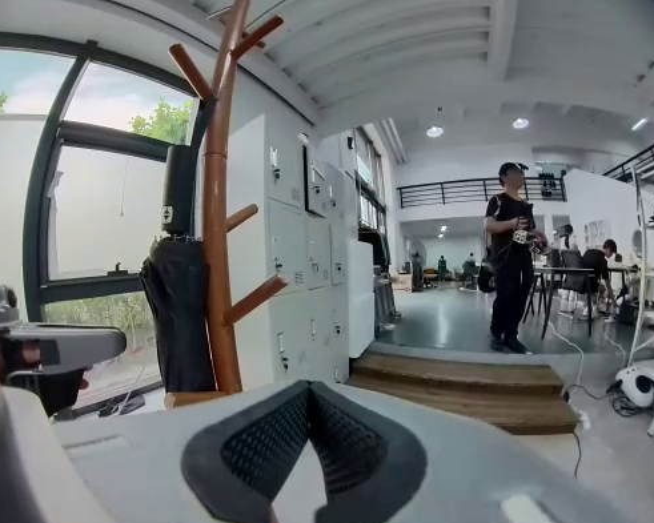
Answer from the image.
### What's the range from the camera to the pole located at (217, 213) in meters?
0.211 metres

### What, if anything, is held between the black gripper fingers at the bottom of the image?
Nothing

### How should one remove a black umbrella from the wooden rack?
Lift it gently off its peg while taking care not to tip the rack.

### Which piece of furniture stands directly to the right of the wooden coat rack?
The white lockers

